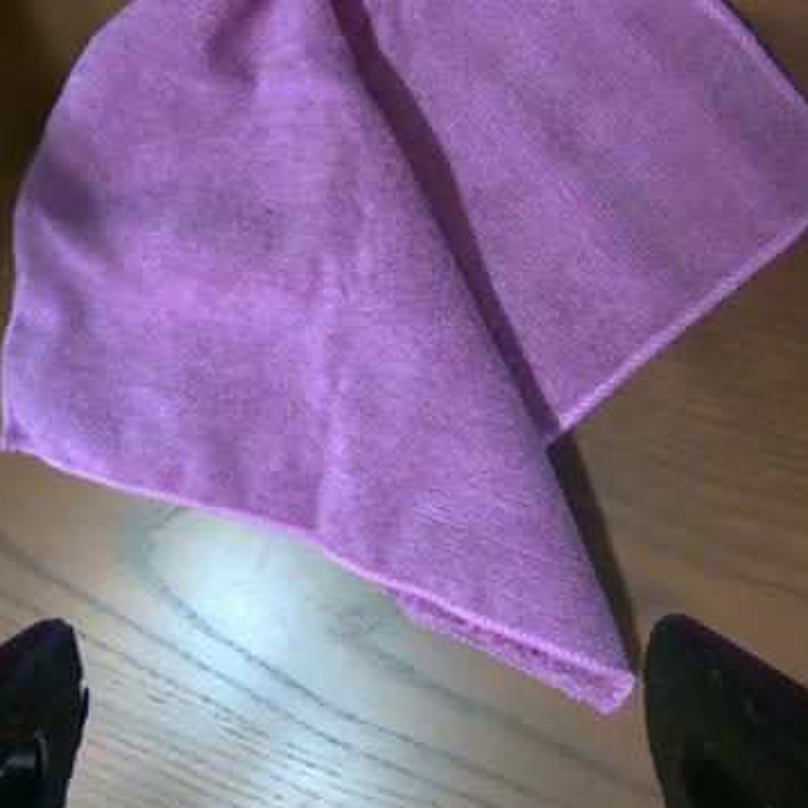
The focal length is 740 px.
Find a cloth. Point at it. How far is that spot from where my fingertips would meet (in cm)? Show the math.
Where the fingertips would meet: at (351, 673), depth ≈ 9.5 cm
Cloth: at (392, 211), depth ≈ 23.8 cm
Forward = object depth − fingertip depth = 23.8 − 9.5 = 14.3 cm
Right of the fingertips ≈ 1.3 cm
Down from the fingertips ≈ -9.7 cm
Total distance = √(forward² + right² + down²) = √(14.3² + 1.3² + (-9.7)²) = 17.3 cm
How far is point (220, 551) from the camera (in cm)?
28.2
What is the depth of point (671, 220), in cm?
23.6
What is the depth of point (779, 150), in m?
0.228
